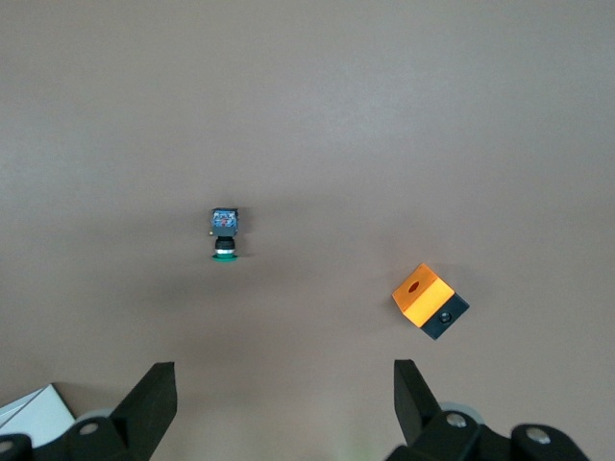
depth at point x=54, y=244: 0.575 m
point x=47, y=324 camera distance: 0.601 m
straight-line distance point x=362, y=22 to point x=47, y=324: 0.673 m
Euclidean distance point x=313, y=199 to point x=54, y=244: 0.410 m
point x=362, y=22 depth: 0.510 m
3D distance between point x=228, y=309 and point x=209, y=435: 0.239 m
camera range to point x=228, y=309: 0.597 m
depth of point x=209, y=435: 0.644 m
